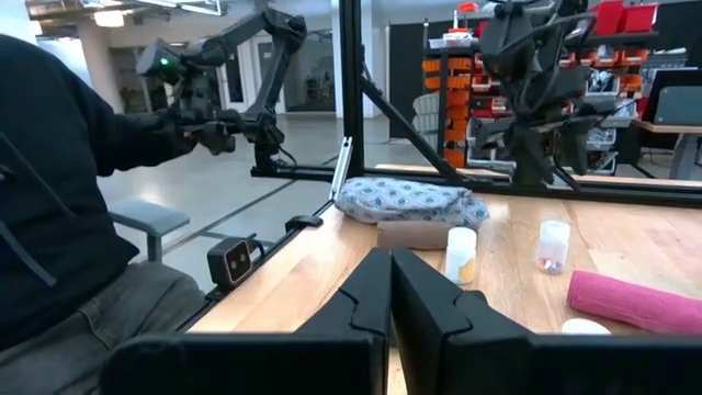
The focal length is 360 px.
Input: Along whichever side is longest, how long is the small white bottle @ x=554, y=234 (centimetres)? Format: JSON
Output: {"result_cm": 6.6}
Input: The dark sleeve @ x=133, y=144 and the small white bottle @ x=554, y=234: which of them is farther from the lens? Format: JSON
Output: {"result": "dark sleeve"}
